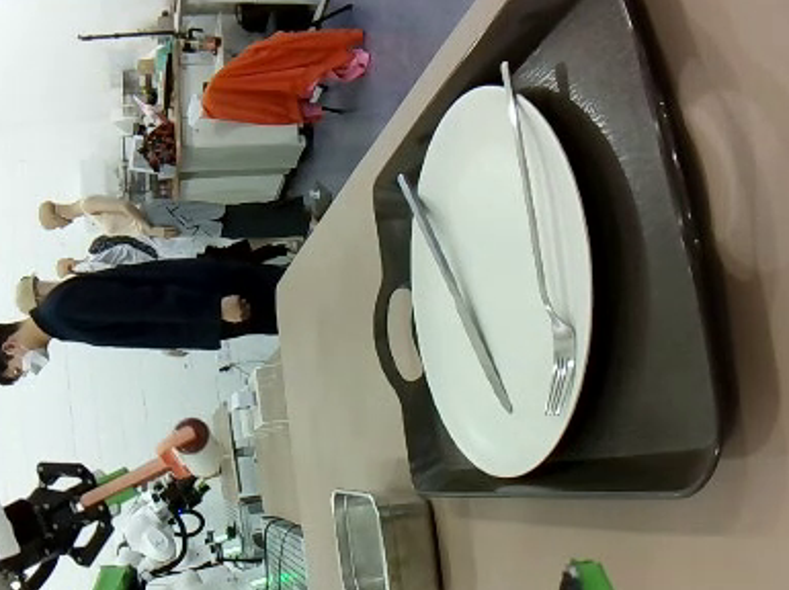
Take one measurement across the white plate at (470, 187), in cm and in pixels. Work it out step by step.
Real size ~ 25.3 cm
Edge pixels: (502, 91), (502, 476)
Size in pixels = 476 - 91 = 385 px
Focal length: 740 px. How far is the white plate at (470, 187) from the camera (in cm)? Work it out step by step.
Depth = focal length * real size / size in pixels = 740 * 25.3 / 385 = 48.6 cm
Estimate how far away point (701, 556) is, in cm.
33.9
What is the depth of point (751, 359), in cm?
29.9
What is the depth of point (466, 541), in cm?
62.1
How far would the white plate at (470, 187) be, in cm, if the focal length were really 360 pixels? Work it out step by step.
Depth = focal length * real size / size in pixels = 360 * 25.3 / 385 = 23.7 cm
